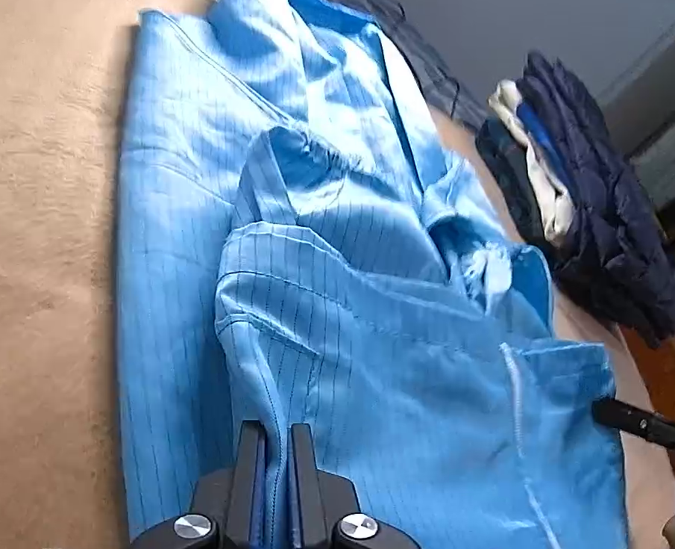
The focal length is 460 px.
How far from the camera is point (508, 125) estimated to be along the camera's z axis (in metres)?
0.581

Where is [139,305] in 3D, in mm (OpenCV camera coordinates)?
(-64, 9, 141)

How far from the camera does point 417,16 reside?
5.208 feet

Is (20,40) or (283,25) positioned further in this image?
(283,25)

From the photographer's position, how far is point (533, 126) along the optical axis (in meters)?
0.535

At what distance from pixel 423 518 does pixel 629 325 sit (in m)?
0.503

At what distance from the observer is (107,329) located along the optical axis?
0.137m

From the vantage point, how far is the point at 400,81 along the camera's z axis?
0.418 metres

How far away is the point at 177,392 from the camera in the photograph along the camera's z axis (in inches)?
5.20

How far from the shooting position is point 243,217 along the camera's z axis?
18.8 centimetres

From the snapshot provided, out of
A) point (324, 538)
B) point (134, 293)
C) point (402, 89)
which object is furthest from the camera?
point (402, 89)

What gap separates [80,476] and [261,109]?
0.229 meters

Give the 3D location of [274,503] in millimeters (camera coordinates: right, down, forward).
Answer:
(-14, 54, 99)

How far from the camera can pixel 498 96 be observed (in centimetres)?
61.3

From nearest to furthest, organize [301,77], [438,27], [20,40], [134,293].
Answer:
[134,293] < [20,40] < [301,77] < [438,27]

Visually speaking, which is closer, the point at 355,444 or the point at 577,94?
the point at 355,444

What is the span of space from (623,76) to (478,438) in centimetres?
254.3

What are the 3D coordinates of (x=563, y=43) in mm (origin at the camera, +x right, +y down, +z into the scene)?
(1077, -1077, 1772)

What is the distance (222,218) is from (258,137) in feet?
0.191

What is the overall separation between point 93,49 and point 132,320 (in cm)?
19.3

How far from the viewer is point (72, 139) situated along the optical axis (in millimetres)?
175

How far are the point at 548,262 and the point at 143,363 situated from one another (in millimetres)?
468
